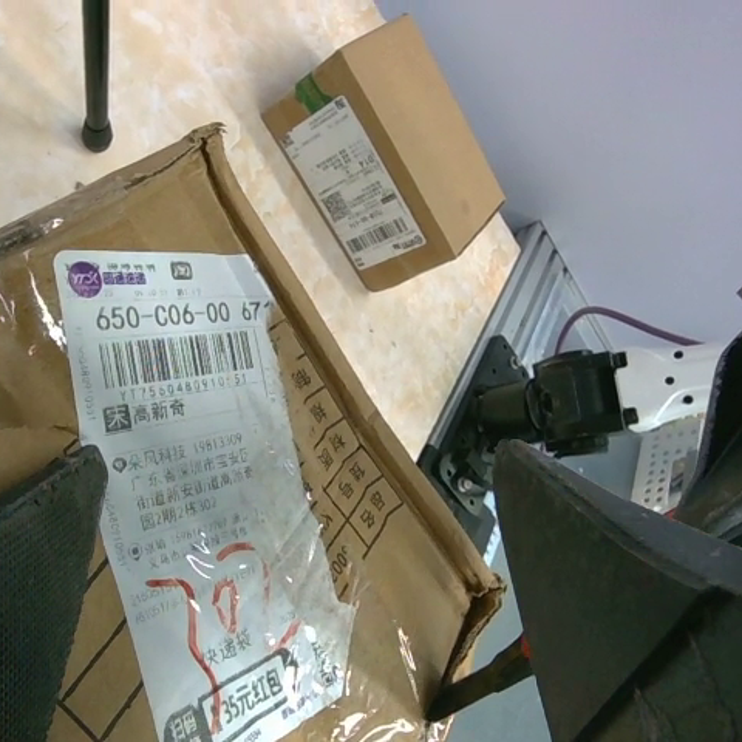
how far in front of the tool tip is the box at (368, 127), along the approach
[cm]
37.9 cm in the pointing direction.
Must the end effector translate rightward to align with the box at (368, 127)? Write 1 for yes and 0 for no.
1
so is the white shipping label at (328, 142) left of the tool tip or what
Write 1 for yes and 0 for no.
0
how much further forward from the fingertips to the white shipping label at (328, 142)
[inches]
Around 15.5 in to go.
